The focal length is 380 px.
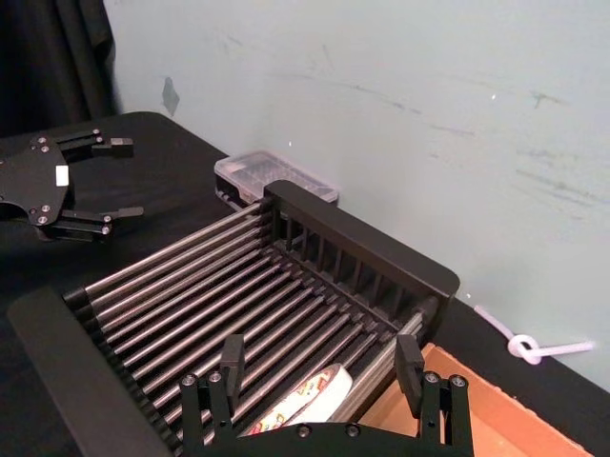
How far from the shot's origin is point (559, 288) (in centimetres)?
32.3

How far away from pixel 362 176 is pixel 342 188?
4.1cm

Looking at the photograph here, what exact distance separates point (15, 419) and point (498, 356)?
40.5cm

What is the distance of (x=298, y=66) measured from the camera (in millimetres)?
458

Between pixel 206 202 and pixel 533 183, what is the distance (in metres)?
0.396

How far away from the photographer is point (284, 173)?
20.00 inches

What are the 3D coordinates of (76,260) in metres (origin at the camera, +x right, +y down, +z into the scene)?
(-0.259, 0.030, 0.419)

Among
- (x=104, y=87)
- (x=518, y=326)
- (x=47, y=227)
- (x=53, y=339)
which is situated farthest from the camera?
(x=104, y=87)

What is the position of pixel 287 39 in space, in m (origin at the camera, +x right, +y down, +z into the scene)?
(-0.025, -0.239, 0.456)

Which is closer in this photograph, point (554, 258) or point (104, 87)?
point (554, 258)

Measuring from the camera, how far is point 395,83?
36.9 cm

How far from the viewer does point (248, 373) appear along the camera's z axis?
12.23 inches

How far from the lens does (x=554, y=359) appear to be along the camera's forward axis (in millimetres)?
351

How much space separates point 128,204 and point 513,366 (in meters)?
0.496

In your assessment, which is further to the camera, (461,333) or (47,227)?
(461,333)

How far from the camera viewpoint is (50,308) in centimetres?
25.4

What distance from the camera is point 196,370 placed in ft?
1.015
